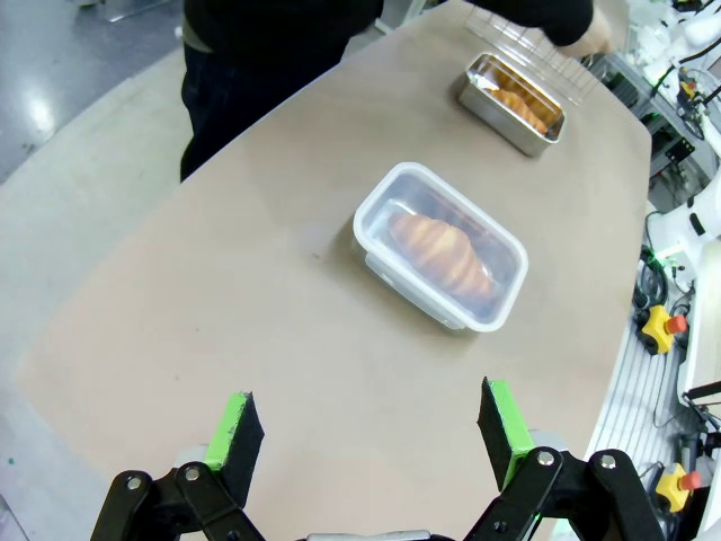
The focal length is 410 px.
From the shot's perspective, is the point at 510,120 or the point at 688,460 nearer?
the point at 510,120

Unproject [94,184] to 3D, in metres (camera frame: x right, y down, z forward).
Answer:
(-0.997, -0.346, 1.277)

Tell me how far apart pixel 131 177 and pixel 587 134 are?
1458mm

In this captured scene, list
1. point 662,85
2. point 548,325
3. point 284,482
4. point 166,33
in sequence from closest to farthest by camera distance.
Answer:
point 284,482
point 548,325
point 662,85
point 166,33

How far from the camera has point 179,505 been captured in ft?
0.28

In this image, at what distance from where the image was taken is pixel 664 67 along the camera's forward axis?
1287mm

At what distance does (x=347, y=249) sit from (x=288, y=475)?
24.5cm

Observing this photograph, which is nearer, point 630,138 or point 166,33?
point 630,138

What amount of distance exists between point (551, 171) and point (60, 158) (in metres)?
1.67

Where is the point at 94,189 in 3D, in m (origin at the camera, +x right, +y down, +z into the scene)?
(-0.990, -0.322, 1.272)

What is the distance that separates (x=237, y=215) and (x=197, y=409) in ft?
0.68

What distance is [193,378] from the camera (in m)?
0.36

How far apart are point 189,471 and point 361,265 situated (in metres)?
0.37

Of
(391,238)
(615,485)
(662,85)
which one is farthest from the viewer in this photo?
(662,85)

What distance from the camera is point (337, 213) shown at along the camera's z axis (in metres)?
0.46

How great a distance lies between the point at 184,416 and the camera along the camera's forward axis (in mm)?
341

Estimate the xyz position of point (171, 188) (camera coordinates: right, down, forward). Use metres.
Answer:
(-0.691, -0.322, 1.365)

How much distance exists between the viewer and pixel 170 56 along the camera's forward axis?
157.3 centimetres

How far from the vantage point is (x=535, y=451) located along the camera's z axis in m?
0.10

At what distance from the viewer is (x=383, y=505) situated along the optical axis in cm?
36.1

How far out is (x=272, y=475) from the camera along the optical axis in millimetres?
345

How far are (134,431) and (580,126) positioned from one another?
34.75 inches

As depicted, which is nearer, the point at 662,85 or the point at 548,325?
the point at 548,325
